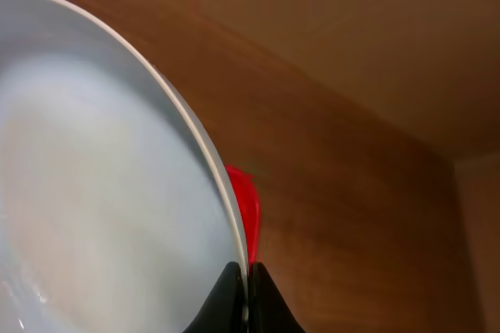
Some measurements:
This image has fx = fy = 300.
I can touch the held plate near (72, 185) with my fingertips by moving 6.6 cm to the left, 1.7 cm up and 2.9 cm forward.
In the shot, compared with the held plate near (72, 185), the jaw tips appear lower.
